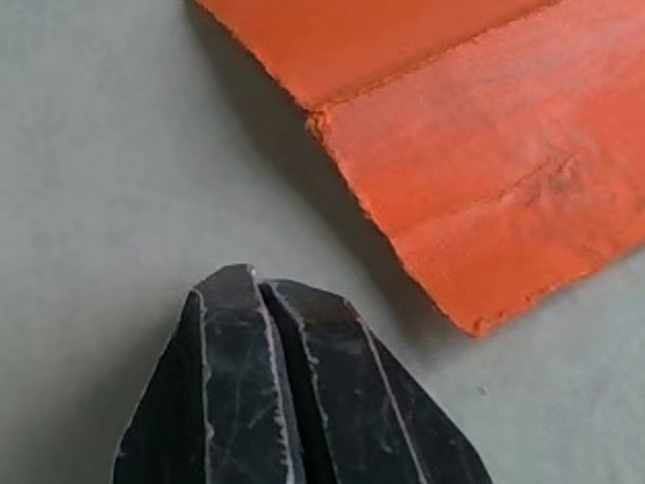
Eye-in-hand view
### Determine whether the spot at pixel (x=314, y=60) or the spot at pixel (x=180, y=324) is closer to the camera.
The spot at pixel (x=180, y=324)

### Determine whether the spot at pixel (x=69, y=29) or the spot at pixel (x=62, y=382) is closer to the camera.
The spot at pixel (x=62, y=382)

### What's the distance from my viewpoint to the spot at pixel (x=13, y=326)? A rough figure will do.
11 centimetres

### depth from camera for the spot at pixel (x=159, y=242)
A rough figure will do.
11 centimetres

